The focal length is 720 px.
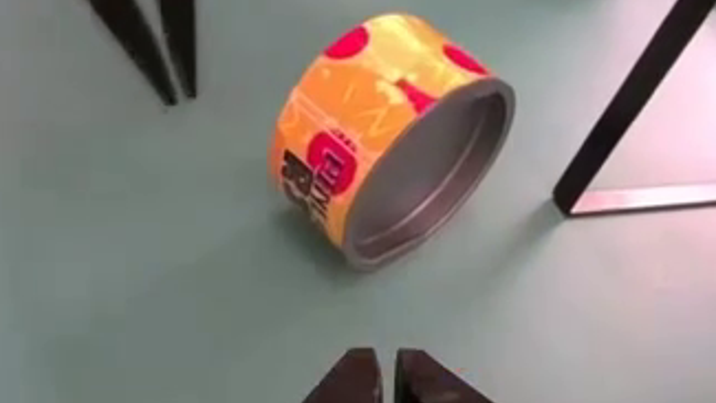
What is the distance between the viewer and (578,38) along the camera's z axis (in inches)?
14.08

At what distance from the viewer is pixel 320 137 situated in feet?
0.597

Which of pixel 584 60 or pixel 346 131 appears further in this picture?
pixel 584 60

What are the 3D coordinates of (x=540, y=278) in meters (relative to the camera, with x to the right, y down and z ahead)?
(0.059, 0.025, 0.235)

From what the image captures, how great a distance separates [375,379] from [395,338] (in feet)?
0.359

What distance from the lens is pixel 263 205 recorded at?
22.3 cm

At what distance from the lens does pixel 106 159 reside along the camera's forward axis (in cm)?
22.0

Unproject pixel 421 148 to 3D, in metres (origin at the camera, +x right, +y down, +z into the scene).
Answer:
(0.018, -0.015, 0.210)

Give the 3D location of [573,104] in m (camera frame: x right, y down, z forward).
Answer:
(0.092, -0.041, 0.314)

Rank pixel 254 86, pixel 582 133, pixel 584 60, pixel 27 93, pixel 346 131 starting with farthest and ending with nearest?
pixel 584 60 > pixel 582 133 > pixel 254 86 > pixel 27 93 > pixel 346 131

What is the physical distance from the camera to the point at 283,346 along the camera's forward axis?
188 millimetres

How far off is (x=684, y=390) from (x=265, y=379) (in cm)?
12.9

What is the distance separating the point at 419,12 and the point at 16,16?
17.1cm

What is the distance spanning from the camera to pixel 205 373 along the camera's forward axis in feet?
0.578

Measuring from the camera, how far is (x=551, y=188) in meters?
0.270

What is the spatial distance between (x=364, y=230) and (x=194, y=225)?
5.0 centimetres

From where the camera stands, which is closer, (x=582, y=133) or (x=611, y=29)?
(x=582, y=133)

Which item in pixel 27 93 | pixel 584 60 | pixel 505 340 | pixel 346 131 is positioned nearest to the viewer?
pixel 346 131

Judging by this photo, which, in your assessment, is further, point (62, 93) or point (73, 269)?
point (62, 93)

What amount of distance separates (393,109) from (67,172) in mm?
102

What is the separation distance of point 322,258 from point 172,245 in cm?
4.4

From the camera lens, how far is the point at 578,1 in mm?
388

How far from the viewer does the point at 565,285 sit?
236 mm
